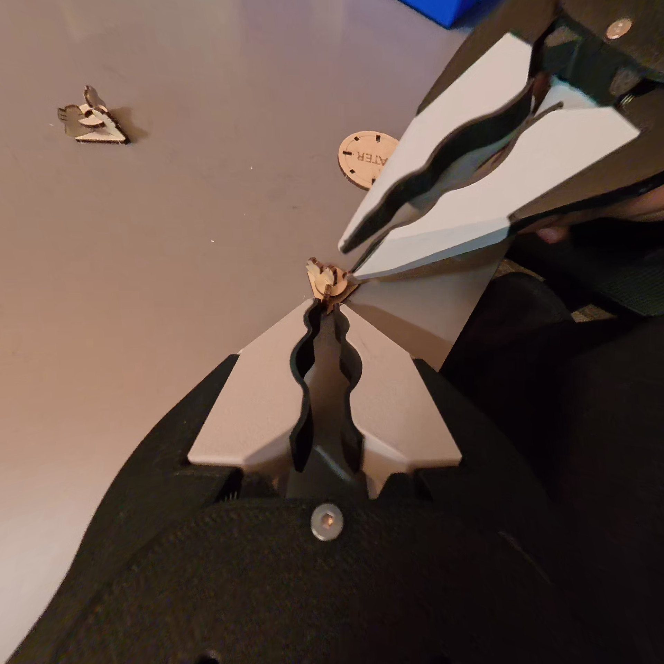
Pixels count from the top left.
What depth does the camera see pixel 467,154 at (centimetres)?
roughly 12.4 cm
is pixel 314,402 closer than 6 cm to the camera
no
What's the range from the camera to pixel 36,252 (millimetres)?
roughly 145 mm
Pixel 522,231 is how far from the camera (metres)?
roughly 0.123 m
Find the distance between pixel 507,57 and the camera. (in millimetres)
roughly 105 mm
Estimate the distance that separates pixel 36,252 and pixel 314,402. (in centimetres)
roughly 16.4 cm
